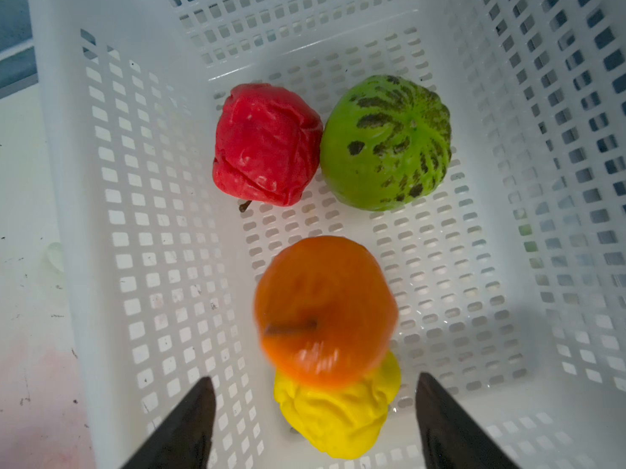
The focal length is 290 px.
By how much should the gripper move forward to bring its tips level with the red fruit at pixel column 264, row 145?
About 9.9cm along the axis.
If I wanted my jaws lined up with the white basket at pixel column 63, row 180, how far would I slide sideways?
That's 11.0cm left.
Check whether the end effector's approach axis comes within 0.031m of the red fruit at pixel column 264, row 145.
no
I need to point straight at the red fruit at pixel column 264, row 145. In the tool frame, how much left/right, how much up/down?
Move the gripper 2.4cm left and 5.2cm up.
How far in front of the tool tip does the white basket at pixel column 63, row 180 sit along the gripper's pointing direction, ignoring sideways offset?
5.9cm along the approach axis.
